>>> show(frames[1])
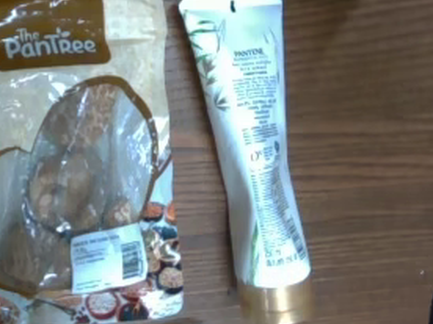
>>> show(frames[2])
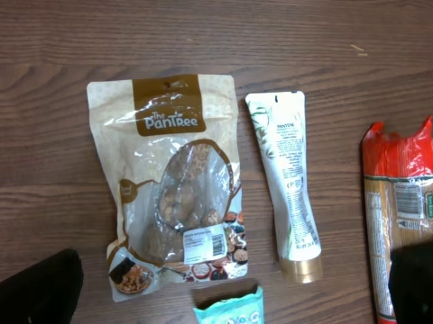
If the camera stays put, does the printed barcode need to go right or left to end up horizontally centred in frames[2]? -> Left
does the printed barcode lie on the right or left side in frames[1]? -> Left
